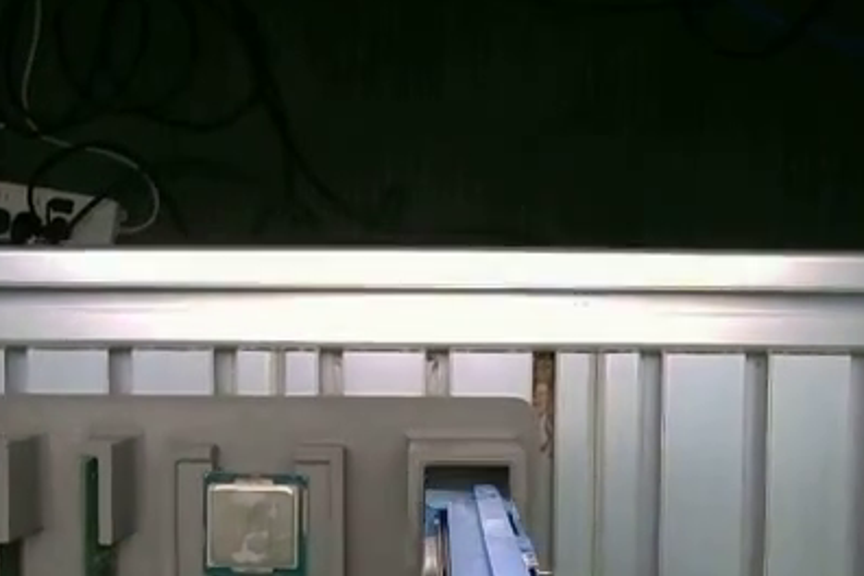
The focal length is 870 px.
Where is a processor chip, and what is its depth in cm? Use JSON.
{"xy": [252, 509], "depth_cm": 30.4}
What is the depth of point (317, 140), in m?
1.15
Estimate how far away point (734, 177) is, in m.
1.16
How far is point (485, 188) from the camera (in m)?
1.16
